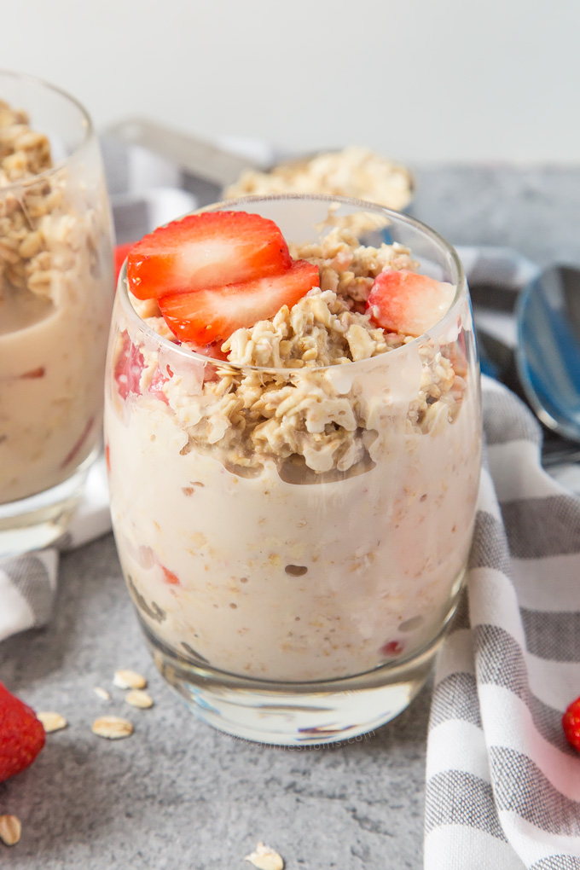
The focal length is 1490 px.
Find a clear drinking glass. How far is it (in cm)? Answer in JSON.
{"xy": [287, 530], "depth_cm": 30.3}
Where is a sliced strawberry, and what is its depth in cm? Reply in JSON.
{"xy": [205, 253], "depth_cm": 31.8}
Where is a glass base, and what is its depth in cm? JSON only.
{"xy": [294, 699], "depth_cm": 33.5}
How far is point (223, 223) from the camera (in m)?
0.325
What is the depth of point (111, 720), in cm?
36.0
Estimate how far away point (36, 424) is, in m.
0.381
